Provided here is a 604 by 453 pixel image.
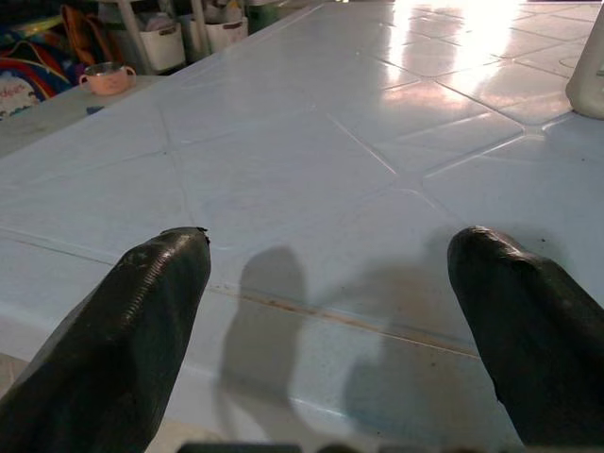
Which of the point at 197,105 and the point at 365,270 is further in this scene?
the point at 197,105

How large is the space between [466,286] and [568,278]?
0.026 m

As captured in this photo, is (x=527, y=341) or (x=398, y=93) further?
(x=398, y=93)

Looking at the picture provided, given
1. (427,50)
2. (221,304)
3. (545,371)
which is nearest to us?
(545,371)

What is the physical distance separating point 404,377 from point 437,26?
1.744 ft

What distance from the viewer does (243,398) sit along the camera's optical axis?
0.399ft

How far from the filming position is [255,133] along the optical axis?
26.2 centimetres

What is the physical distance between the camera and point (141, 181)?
8.55 inches

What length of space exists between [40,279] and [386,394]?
145 millimetres

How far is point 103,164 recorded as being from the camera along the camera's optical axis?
0.235 m

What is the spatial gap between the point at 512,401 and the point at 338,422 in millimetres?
52

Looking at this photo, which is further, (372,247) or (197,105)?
(197,105)

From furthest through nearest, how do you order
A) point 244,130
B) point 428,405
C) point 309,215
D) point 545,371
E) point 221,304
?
point 244,130 → point 309,215 → point 221,304 → point 428,405 → point 545,371

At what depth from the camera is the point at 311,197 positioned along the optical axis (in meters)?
0.198

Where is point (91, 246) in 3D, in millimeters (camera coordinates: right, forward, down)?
(-96, 175, 8)

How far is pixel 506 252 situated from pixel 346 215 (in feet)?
0.351

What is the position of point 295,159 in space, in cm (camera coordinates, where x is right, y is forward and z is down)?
(-0.5, 23.1, -4.1)

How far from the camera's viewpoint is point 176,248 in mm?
84

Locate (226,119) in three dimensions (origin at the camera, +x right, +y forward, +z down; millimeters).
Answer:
(-57, 284, -80)

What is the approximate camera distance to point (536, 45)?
1.364ft

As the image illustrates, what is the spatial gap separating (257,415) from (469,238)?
8.3 cm

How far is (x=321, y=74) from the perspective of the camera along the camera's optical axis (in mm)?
364

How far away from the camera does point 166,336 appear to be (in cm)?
7.5
